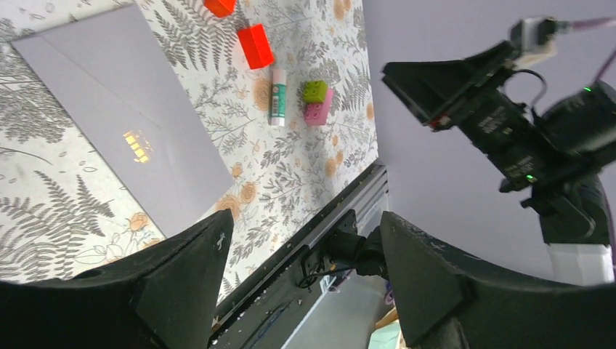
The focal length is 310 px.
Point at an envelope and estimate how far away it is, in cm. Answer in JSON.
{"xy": [96, 59], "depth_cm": 27.2}
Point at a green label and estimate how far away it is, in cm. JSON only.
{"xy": [279, 89], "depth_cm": 45.3}
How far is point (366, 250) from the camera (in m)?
0.55
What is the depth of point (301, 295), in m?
0.56
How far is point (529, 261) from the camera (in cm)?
75.1
